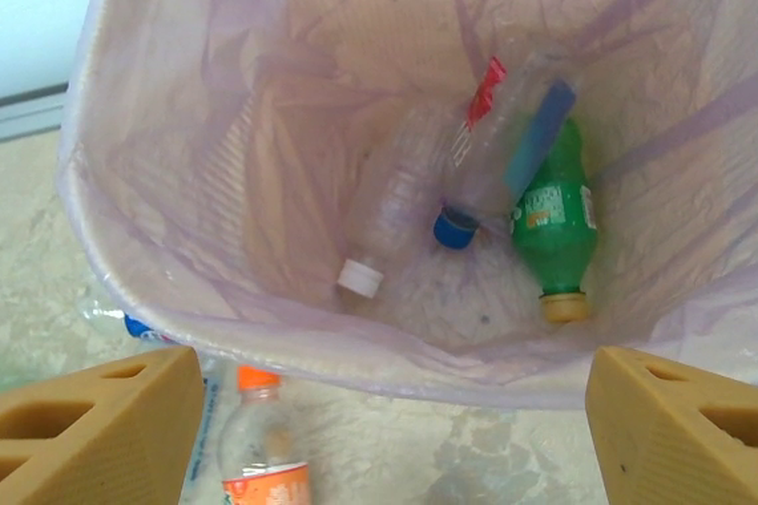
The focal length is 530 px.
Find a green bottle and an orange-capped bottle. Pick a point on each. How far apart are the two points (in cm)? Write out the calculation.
Green bottle: pixel (555, 233), depth ≈ 37.0 cm
Orange-capped bottle: pixel (262, 464), depth ≈ 35.0 cm
Gap in the image plane ≈ 25.4 cm
Depth gap = 37.0 − 35.0 = 2.0 cm
Distance = √(gap in the image plane² + depth gap²) = √(25.4² + 2.0²) = 25.5 cm
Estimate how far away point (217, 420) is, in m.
0.41
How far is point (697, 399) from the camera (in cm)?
7.1
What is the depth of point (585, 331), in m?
0.37
